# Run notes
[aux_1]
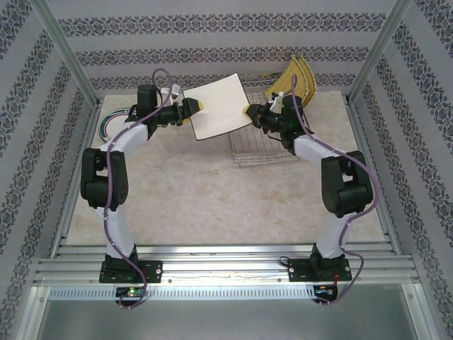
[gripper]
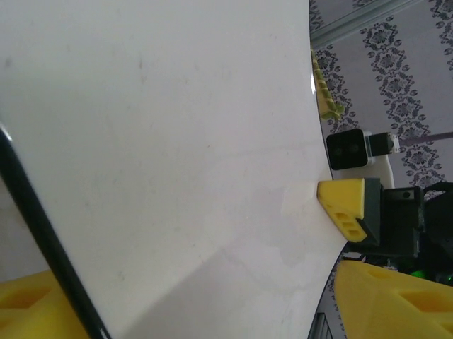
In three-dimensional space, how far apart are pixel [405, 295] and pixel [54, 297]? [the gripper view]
0.09 m.
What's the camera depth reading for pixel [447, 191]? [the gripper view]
0.29 m.
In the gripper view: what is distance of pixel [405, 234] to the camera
0.24 m.
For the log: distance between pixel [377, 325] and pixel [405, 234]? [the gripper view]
0.20 m.
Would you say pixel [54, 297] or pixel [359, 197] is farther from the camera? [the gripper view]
Pixel [359, 197].
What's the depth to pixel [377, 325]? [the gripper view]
0.07 m.
